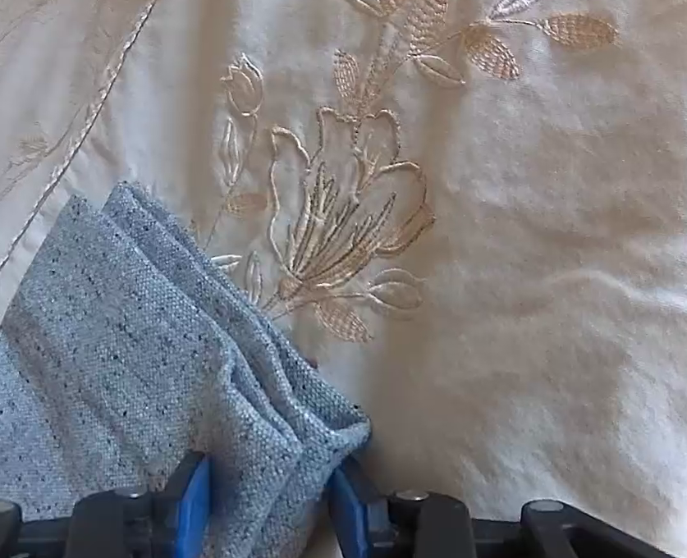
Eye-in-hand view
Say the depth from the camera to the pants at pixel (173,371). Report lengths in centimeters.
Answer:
~17.7 cm
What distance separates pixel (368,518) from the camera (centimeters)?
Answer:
~9.8 cm
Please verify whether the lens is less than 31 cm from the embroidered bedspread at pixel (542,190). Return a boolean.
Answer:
true
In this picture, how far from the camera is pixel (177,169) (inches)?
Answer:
~8.6 in
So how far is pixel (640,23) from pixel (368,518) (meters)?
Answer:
~0.118 m
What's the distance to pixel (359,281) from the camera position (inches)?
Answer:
~6.5 in
